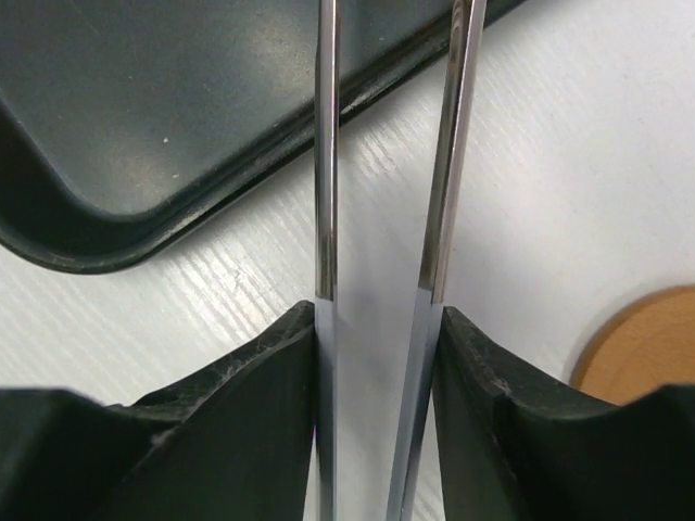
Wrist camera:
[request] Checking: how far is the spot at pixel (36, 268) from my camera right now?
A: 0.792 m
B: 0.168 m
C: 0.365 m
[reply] B
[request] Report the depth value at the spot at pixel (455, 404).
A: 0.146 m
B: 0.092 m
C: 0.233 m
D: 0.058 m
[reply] B
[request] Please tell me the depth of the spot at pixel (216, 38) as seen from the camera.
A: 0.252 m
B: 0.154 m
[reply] B
